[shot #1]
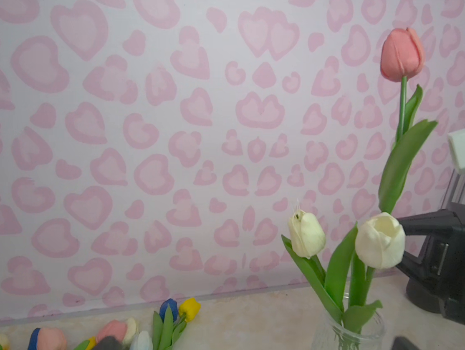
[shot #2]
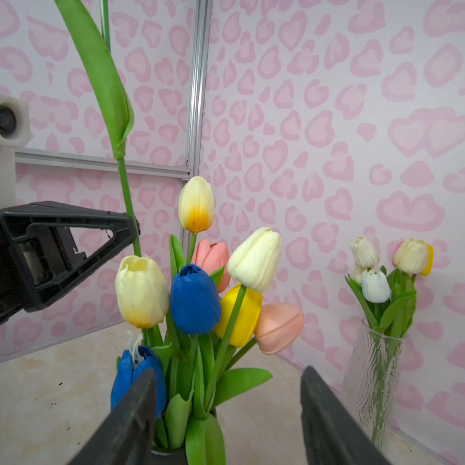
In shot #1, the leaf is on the right.
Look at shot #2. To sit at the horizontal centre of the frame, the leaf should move right.
